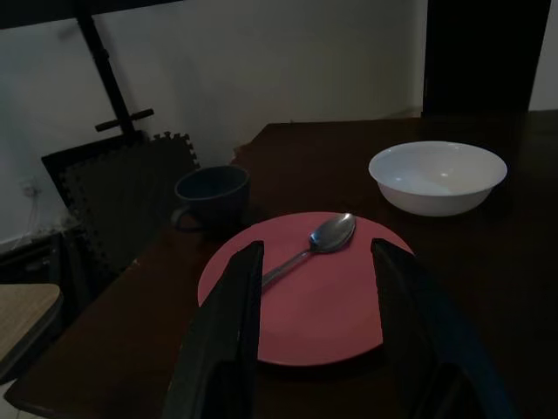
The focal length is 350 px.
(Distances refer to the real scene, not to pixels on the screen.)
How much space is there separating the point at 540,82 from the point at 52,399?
3.884ft

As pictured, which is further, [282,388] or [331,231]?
[331,231]

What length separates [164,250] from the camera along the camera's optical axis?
42.6 cm

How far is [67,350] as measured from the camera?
1.029ft

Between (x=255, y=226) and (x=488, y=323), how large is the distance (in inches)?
9.83

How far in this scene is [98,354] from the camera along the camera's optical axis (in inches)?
11.98

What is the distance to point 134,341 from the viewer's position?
12.18 inches

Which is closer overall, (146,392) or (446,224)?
(146,392)

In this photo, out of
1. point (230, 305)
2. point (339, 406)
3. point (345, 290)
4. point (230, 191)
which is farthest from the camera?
point (230, 191)

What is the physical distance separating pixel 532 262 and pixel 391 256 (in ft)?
1.027

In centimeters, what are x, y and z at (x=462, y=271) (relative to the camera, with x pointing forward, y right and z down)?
(33.0, 17.0, 6.2)

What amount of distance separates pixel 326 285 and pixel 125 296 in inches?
8.18

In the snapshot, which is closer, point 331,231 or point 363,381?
point 363,381

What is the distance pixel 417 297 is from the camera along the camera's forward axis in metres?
0.077

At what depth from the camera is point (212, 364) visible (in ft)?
0.210

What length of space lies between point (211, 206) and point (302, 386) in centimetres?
23.5

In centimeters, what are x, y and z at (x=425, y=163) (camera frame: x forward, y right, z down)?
(46.7, 19.1, -5.5)

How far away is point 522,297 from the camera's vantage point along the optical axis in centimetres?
29.6

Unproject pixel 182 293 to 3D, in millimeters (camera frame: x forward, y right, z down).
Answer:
(352, -98, 88)

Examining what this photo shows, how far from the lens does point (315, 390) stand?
0.244 m

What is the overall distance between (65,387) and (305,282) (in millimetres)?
216

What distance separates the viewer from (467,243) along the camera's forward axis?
359 mm

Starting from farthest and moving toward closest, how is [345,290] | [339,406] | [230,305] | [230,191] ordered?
[230,191], [345,290], [339,406], [230,305]
